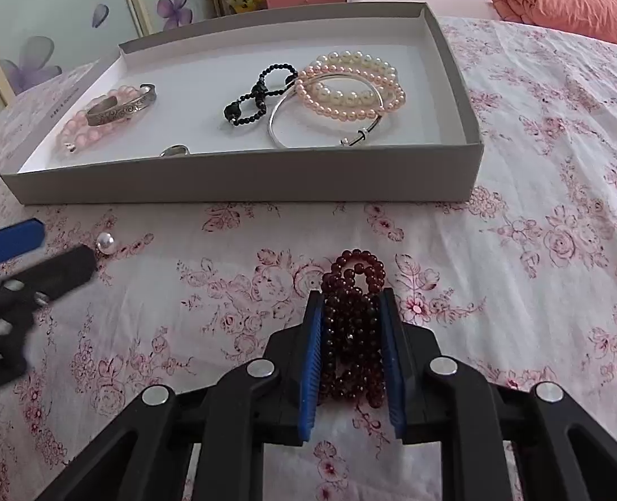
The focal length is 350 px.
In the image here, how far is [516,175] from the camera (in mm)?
154

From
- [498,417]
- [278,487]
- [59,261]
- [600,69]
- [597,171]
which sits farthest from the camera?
[600,69]

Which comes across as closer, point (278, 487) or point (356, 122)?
point (278, 487)

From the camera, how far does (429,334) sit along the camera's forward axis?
0.092 metres

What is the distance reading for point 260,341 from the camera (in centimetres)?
13.0

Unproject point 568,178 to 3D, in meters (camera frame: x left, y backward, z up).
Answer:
(-0.138, -0.146, 0.036)

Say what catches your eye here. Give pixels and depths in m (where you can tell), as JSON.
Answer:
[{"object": "pink floral cloth", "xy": [607, 209], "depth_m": 0.129}, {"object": "grey tray", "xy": [251, 186], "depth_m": 0.157}, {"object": "black bead bracelet", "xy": [254, 99]}, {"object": "silver bangle", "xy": [319, 130]}, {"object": "orange quilt", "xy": [596, 8], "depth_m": 0.572}, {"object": "silver cuff", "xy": [122, 108], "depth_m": 0.225}]

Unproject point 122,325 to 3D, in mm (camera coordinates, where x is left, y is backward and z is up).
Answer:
(86, -142, -36)

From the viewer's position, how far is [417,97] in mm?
198

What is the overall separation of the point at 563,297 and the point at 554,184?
67 mm

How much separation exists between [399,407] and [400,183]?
97 millimetres

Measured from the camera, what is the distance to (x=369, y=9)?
24.5cm

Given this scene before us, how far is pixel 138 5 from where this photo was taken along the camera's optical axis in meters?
1.114

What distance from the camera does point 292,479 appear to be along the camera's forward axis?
99 millimetres

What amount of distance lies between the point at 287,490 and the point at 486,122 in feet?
0.696

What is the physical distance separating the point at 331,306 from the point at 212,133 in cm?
14.6

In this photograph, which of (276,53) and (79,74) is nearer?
(276,53)

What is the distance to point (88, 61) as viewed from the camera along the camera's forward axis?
0.974m
